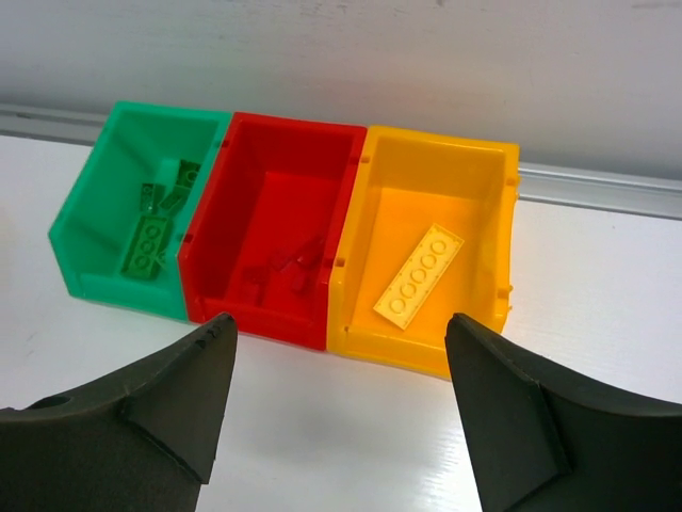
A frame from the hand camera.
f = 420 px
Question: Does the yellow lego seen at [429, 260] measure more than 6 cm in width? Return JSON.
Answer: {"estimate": false}

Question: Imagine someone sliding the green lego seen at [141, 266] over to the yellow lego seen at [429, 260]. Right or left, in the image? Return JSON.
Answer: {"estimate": "right"}

